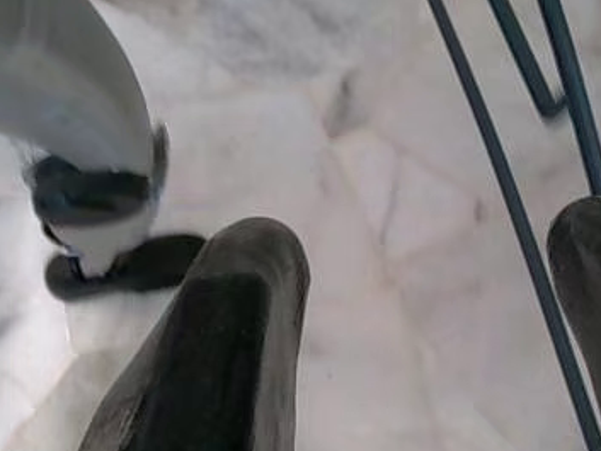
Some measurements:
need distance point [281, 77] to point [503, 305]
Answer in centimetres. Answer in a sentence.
The direct distance between point [281, 77] and point [503, 305] works out to 44.2 cm.
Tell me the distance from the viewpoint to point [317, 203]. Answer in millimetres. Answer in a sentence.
From the viewpoint of this photo, point [317, 203] is 926 mm away.
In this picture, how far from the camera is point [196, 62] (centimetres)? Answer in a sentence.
Along the camera's viewing axis, point [196, 62] is 98.8 cm out.
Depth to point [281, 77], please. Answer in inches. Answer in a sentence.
The depth of point [281, 77] is 39.1 in.
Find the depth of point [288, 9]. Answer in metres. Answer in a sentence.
Measured from the camera, point [288, 9] is 1.036 m away.
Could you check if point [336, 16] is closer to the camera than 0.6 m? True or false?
false
